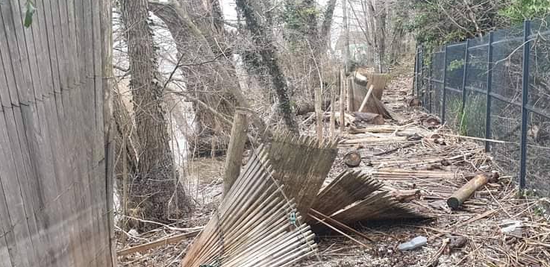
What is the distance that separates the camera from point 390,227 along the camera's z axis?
5747mm

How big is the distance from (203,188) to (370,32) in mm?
18306

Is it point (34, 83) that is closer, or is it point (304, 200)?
point (34, 83)

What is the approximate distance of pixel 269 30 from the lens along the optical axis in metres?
11.8

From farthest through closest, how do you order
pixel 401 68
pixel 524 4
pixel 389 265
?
pixel 401 68, pixel 524 4, pixel 389 265

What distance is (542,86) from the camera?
5.90 meters

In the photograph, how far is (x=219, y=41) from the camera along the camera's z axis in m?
11.7

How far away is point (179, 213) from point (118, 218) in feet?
2.35

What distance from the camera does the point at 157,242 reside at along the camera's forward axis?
5.27m

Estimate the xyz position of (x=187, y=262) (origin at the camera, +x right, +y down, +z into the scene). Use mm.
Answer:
(-645, 956, 4448)

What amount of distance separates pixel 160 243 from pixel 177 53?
237 inches

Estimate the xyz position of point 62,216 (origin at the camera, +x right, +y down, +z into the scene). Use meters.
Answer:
(-0.99, 0.39, 2.85)

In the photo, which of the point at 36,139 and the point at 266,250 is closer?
the point at 36,139

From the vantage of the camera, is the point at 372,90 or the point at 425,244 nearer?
the point at 425,244

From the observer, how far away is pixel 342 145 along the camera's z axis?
1136cm

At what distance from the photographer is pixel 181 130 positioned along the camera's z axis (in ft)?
29.7

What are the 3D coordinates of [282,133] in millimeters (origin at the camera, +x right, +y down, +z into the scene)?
(66, -3, 5061)

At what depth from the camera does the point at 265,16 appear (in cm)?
1396

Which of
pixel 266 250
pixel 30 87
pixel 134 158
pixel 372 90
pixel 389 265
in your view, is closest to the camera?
pixel 30 87

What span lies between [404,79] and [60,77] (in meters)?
21.6

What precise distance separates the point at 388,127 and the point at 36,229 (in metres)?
11.1

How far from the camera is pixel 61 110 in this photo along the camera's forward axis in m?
2.85

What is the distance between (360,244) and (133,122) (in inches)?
122
